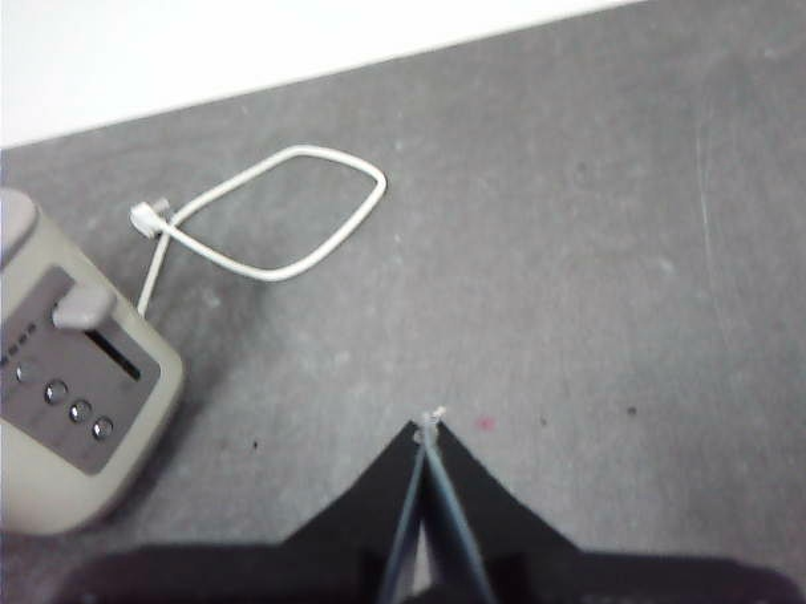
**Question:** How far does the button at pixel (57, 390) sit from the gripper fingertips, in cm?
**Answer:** roughly 29.3cm

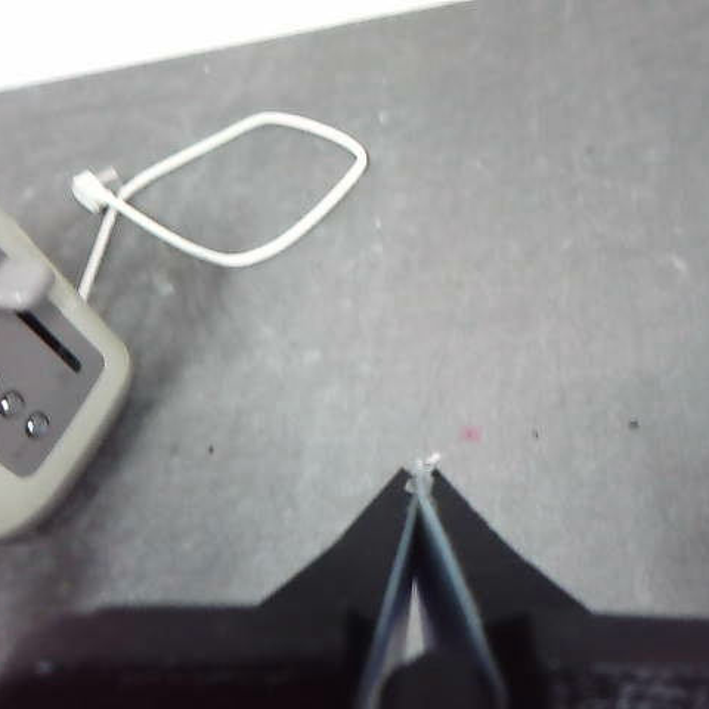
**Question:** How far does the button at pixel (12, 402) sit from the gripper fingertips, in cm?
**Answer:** roughly 29.9cm

